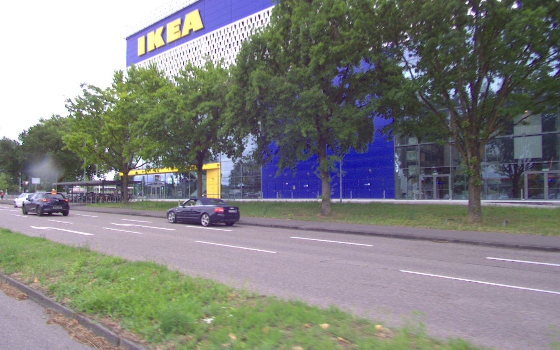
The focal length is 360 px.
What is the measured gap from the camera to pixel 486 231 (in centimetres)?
1518

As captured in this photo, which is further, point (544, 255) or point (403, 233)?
point (403, 233)

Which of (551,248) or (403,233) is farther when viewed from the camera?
(403,233)

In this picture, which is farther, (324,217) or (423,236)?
(324,217)

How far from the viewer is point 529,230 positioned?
15.6m

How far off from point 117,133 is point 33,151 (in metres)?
22.7

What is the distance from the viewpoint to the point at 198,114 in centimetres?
2505

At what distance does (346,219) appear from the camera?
20.9 meters

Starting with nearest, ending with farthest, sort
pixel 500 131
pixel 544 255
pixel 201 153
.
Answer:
pixel 544 255 < pixel 500 131 < pixel 201 153

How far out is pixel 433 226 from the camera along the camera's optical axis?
1765 cm

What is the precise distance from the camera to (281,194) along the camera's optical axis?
44020 mm

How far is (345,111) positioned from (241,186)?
29057 mm

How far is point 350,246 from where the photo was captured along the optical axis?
11.0 meters

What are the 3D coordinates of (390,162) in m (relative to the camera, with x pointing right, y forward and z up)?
(10.92, 36.65, 1.19)

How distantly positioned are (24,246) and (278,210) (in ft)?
66.0

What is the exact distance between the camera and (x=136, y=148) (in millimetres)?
33465

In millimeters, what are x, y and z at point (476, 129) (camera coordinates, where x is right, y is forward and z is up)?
(9426, 18075, 2105)

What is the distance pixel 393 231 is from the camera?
51.2 ft

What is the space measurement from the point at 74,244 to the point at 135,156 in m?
25.4

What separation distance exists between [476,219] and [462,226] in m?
0.86

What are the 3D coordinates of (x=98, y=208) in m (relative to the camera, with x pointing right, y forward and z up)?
(-18.50, 35.02, -3.33)

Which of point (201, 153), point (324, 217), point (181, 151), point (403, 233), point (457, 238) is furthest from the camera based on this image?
point (201, 153)

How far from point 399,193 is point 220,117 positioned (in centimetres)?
2033
